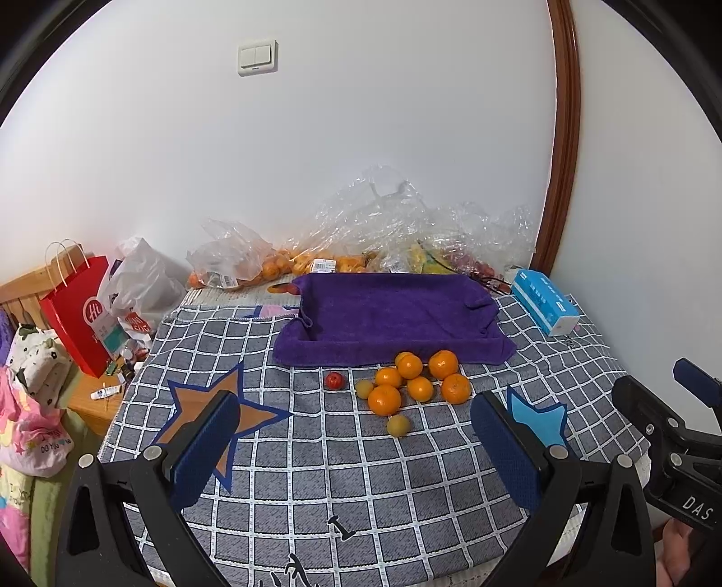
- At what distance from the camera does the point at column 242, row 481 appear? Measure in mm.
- The camera is 247 mm from the point at column 242, row 481.
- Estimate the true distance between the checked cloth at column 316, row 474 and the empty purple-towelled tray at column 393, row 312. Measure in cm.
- My estimate is 32.2 cm.
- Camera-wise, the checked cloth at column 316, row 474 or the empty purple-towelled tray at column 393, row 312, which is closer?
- The nearer one is the checked cloth.
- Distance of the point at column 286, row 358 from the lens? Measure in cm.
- Its depth is about 38.9 cm.
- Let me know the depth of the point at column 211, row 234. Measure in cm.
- Looks like 44.2 cm.
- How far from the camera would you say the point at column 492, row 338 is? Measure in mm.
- Looks like 404 mm.
